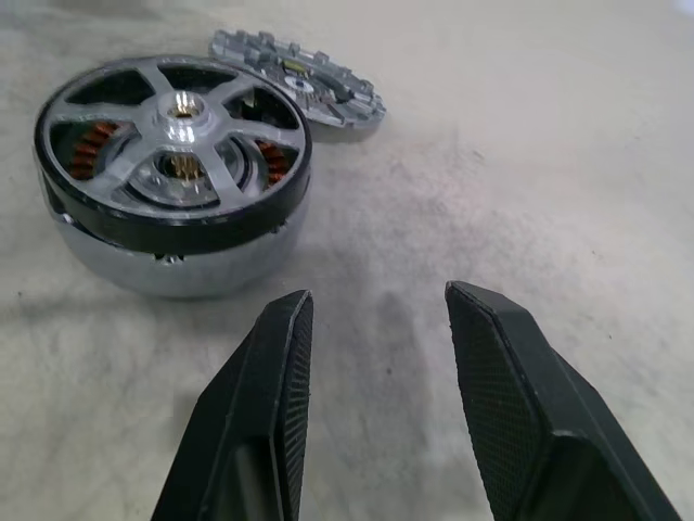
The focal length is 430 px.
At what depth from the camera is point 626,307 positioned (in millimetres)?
195

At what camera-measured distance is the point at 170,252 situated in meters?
0.122

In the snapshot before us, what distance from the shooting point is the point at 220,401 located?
0.063 metres

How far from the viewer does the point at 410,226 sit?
0.186 meters

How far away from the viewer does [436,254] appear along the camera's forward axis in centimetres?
18.1

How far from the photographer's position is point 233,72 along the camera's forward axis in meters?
0.153

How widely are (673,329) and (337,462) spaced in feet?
0.558

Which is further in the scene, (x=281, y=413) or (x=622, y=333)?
(x=622, y=333)

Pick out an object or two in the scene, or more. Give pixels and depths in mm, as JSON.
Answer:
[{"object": "motor housing", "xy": [164, 267], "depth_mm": 126}]

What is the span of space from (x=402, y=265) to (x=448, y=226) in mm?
35

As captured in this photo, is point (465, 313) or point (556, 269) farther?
point (556, 269)

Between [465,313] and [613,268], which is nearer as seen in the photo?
[465,313]

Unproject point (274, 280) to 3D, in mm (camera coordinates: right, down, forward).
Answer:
(-24, 8, 156)

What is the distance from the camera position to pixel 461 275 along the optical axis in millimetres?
177

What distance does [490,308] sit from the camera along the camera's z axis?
0.078 m

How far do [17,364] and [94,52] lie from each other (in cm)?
15.9

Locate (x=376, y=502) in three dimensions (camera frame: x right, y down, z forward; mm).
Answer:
(11, 71, 124)

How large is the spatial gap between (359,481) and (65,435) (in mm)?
84
